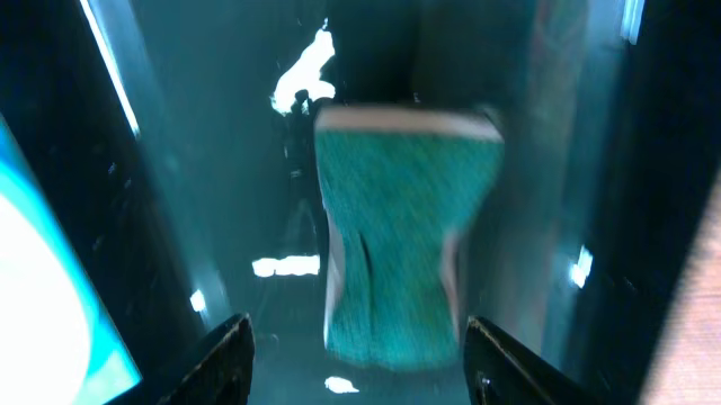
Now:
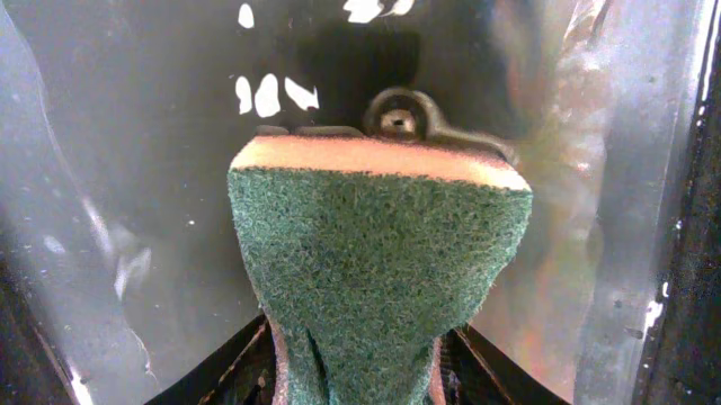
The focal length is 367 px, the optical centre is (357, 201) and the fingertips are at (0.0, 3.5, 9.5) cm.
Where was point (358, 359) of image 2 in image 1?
[393, 248]
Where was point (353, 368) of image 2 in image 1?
[389, 254]
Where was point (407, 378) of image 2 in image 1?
[425, 260]
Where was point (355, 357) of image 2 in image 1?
[390, 247]
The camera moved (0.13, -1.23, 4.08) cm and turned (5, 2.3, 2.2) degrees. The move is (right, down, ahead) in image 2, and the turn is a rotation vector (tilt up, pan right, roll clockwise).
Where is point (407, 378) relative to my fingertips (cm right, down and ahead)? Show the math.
In image 1: (425, 260)
Lens distortion: small
Corrected for the turn = (425, 260) rotated by (-5, -2.3, -2.2) degrees = (414, 290)
Shift in y = 290 − 378 = -88 px
Pixels from centre = 290 − 201 = 89 px
Depth = (focal length × move down − pixels from centre × move ahead) / shift = (367 × (-1.23) − 89 × 4.08) / (-88) = (-451.41 − 363.12) / (-88) = -814.53 / (-88) = 9.3 cm
Right of the camera = (x − centre x) × depth / focal length = (407 − 357) × 9.3 / 367 = 1.3 cm
Down from the camera = (y − centre y) × depth / focal length = (378 − 201) × 9.3 / 367 = 4.5 cm
From the fingertips = (right, down, depth) − fingertips = (1.3, 4.5, 9.3) − (0.0, 3.5, 9.5) = (1.3, 1.0, -0.2) cm
Between the fingers? yes
